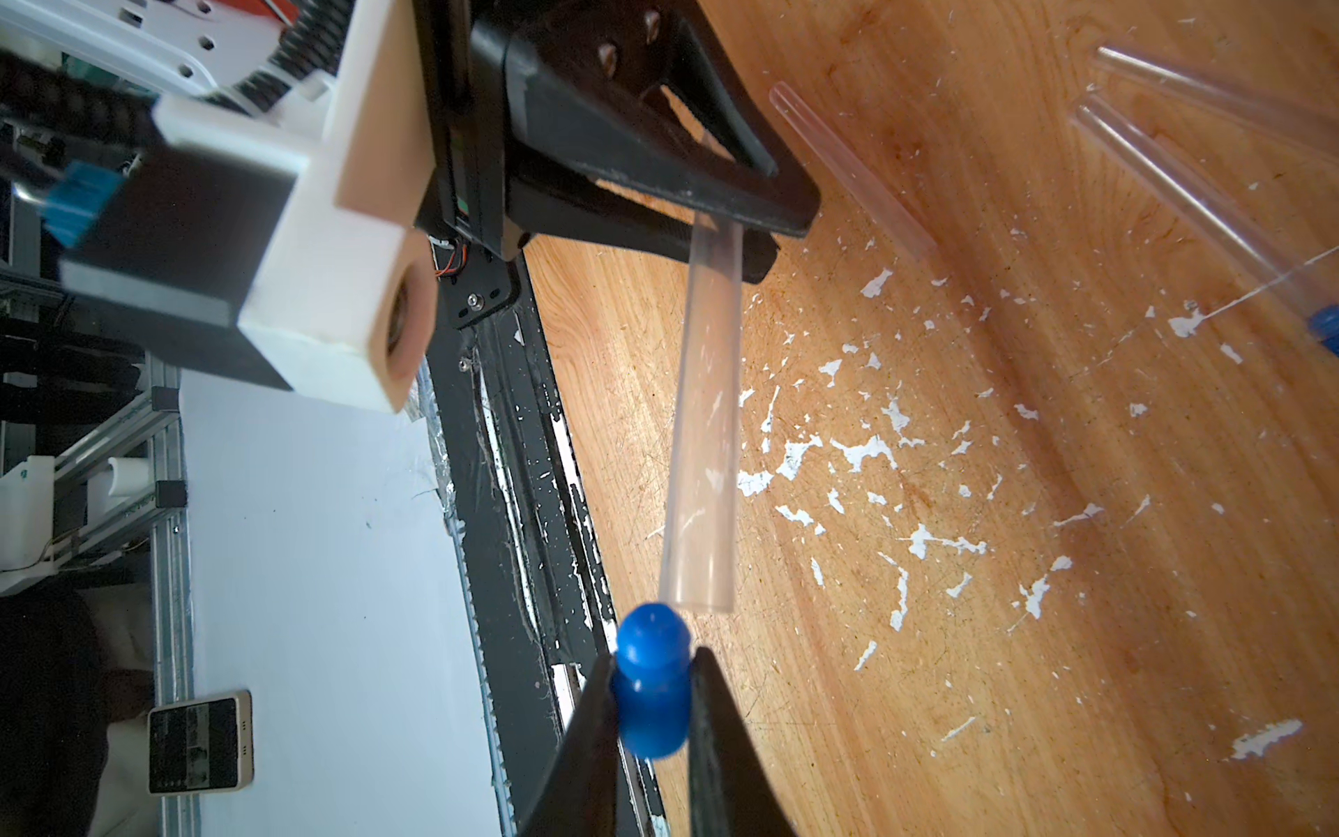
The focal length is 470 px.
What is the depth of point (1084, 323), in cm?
24.5
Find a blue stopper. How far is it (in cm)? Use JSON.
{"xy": [653, 684], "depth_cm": 8.3}
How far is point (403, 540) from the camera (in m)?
0.41
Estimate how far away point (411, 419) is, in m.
0.42
